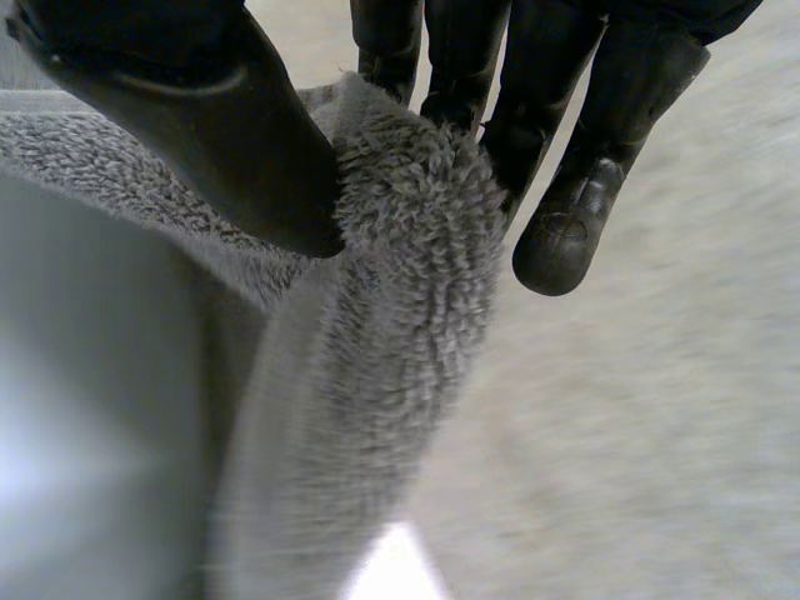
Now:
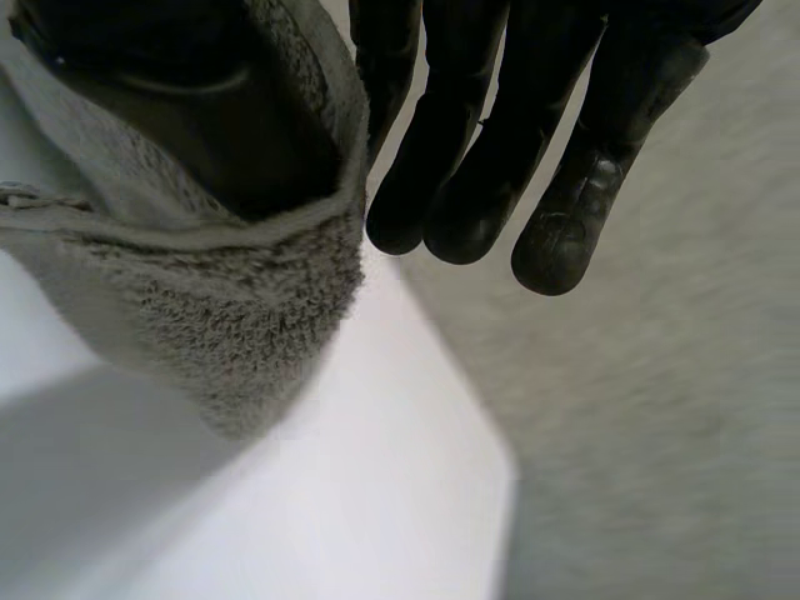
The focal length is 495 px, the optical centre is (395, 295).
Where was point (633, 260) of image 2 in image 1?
[694, 496]
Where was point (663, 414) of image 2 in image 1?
out of view
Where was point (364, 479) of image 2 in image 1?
out of view
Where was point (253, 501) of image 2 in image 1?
out of view
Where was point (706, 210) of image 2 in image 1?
[787, 436]
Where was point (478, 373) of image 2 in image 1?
out of view
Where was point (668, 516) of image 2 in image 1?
out of view
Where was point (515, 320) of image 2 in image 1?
[539, 567]
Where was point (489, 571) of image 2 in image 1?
out of view
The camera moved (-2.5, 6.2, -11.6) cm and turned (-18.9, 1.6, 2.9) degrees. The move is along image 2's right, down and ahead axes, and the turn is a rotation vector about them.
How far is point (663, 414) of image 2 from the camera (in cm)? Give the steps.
In image 1: out of view, so can't triangulate
Depth by eye ≈ 67.3 cm
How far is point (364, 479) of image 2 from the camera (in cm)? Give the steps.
In image 1: out of view, so can't triangulate
Depth by eye ≈ 43.2 cm
